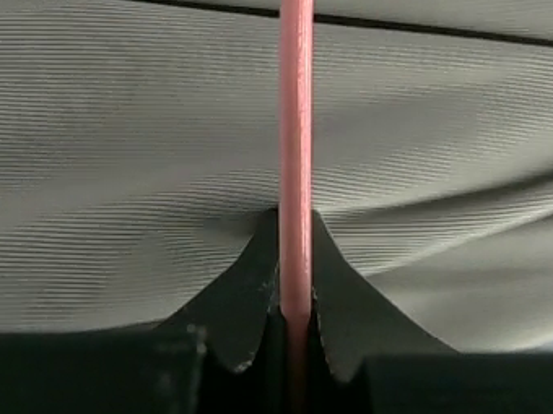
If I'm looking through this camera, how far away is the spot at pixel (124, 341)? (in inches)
The spot at pixel (124, 341) sits about 1.4 inches away.
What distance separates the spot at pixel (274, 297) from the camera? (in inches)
The camera is 3.8 inches from the spot at pixel (274, 297).
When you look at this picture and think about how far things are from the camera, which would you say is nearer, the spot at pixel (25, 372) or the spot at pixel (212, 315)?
Pretty sure it's the spot at pixel (25, 372).
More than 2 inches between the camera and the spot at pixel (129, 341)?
Nope
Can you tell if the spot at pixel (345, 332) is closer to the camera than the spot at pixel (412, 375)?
Nope
